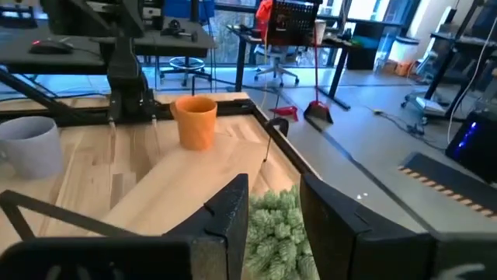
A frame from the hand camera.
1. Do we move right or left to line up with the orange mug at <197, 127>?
left
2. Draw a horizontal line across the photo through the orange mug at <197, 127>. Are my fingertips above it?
no
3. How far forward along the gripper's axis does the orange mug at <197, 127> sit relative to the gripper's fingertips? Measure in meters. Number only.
0.401
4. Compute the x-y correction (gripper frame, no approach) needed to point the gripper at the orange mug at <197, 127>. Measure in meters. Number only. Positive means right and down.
(-0.127, 0.102)
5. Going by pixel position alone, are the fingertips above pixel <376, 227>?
yes
